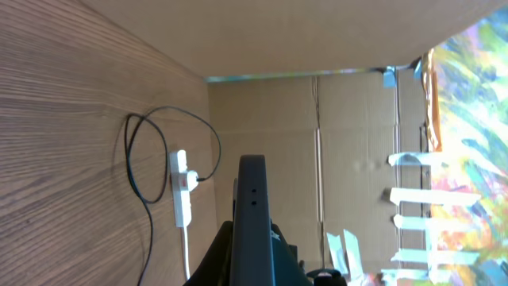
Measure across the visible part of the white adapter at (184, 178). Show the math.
Physical size: about 20.8 cm
Edges: (181, 150), (189, 223)
Apparent size = sqrt((189 - 181)^2 + (223 - 150)^2) = 73 px
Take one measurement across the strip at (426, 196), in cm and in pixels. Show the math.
Physical size: about 34.2 cm
Edges: (390, 196), (480, 198)
Apparent size = sqrt((480 - 390)^2 + (198 - 196)^2) = 90 px
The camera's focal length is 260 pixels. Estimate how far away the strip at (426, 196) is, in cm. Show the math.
Depth = focal length * physical size / apparent size = 260 * 34.2 / 90 = 98.8 cm
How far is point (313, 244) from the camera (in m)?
1.044
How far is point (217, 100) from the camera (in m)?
1.058
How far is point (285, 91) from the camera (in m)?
1.024
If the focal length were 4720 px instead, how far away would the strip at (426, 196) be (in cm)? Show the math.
Depth = focal length * physical size / apparent size = 4720 * 34.2 / 90 = 1793.6 cm
